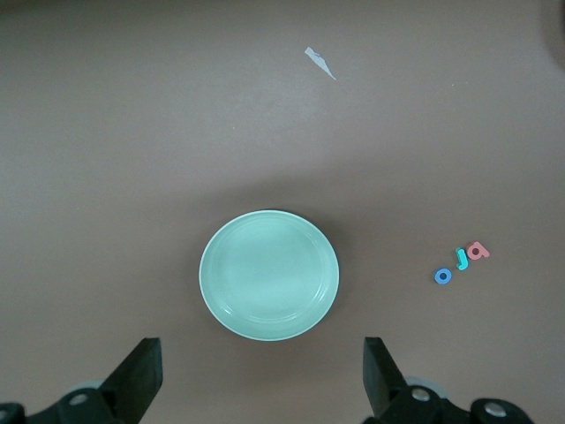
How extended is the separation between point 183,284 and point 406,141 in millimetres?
386

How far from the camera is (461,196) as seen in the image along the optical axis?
0.493 meters

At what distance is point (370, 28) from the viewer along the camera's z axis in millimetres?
446

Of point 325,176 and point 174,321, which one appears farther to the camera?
point 174,321

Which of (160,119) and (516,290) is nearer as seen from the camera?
(160,119)

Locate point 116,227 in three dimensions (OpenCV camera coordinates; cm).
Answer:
(-24.6, 1.7, 49.6)

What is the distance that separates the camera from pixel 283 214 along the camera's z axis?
1.544ft

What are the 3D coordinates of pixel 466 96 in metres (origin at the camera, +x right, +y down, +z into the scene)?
(0.248, -0.163, 0.465)

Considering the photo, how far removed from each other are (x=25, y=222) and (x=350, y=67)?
50.9cm

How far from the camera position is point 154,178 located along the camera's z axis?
48.2 centimetres

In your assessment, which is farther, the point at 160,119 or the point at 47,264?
the point at 47,264

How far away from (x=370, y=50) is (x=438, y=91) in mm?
108

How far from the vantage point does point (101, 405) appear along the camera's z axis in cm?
10.1

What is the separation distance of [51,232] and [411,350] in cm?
57.8

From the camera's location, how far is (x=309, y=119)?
46.8cm

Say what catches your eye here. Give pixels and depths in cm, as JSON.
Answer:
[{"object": "green plate", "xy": [269, 276], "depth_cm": 51.0}]

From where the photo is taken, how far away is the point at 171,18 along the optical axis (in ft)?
1.443

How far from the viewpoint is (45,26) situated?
44.0 cm
